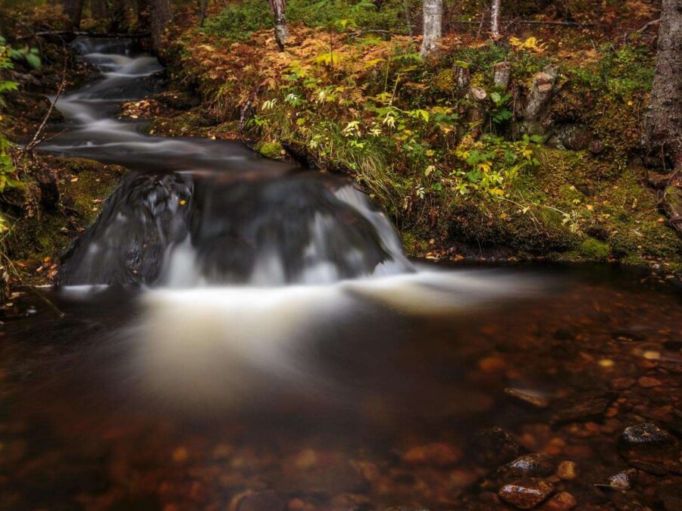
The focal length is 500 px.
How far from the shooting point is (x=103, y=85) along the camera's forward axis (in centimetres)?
1212

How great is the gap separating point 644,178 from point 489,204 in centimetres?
196

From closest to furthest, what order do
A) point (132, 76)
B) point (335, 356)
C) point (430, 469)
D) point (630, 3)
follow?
point (430, 469) < point (335, 356) < point (630, 3) < point (132, 76)

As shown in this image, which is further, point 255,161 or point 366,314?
point 255,161

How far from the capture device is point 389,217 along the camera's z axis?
6.42 m

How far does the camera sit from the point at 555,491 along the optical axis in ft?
8.07

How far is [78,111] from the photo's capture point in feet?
34.3

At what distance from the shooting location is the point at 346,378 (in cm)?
374

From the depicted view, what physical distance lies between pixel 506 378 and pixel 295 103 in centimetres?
491

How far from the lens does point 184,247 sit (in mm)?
5520

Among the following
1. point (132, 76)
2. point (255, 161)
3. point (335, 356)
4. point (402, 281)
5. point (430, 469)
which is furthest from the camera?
point (132, 76)

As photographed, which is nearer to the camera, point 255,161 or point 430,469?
point 430,469

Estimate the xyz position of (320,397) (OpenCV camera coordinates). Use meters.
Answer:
(-0.14, 1.00, 3.51)

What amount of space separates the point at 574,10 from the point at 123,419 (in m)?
11.1

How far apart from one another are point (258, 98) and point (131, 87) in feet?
17.0

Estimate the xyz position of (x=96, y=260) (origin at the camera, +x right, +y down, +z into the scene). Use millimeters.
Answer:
(-2631, 49, 5327)

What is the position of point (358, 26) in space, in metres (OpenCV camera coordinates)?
(0.35, -4.54, 9.89)

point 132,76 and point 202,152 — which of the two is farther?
point 132,76

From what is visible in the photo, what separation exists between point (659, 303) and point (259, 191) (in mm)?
4489

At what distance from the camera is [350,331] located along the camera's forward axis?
4.47m

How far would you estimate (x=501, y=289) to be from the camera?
208 inches

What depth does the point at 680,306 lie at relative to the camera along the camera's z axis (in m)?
4.72

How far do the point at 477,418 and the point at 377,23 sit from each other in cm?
896
